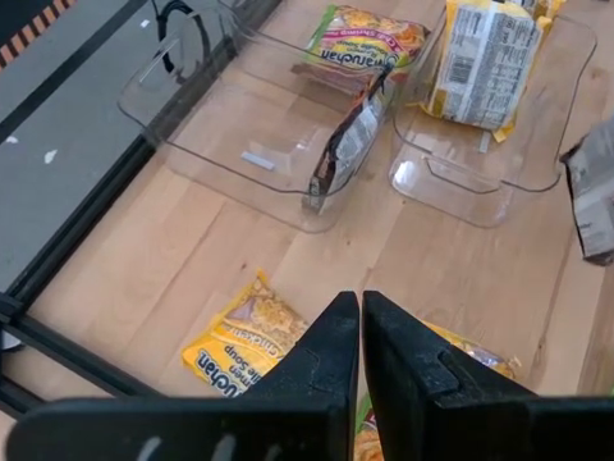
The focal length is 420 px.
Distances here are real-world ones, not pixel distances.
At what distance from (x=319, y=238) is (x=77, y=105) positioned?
1609mm

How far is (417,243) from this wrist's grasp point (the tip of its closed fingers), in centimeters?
36.9

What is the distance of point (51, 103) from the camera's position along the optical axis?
5.565 ft

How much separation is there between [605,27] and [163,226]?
27.34 inches

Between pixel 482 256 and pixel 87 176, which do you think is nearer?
pixel 482 256

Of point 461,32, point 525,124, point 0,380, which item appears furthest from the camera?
point 525,124

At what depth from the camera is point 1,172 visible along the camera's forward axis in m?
1.56

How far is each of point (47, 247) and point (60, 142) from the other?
4.507 feet

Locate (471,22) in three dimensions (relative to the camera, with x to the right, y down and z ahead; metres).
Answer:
(0.185, -0.234, 0.456)

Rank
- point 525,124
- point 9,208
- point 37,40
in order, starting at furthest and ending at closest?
point 37,40 → point 9,208 → point 525,124

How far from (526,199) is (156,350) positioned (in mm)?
446

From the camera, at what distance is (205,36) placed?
54.5 cm

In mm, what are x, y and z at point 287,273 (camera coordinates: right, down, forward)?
(-21, 46, 450)

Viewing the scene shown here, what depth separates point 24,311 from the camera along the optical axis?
43.2cm

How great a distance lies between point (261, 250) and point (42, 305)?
9.19 inches

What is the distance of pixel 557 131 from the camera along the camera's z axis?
0.52m

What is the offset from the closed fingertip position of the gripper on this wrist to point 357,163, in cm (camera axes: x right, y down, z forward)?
(3.4, -8.5, 29.0)

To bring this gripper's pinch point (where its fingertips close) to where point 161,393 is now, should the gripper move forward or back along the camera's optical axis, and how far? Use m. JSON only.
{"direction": "forward", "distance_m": 0.293}

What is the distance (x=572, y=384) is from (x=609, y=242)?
179mm

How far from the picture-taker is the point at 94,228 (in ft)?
1.57

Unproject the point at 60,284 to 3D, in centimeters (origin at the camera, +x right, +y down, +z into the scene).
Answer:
(-26.2, 5.8, 45.1)

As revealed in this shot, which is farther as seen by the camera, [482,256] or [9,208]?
[9,208]

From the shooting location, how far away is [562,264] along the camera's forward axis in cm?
44.8

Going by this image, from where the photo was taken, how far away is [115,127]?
1.62 meters

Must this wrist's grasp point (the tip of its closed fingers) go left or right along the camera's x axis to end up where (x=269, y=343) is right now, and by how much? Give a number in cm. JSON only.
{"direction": "left", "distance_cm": 5.0}

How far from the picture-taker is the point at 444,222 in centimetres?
47.2

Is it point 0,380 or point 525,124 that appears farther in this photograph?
point 525,124
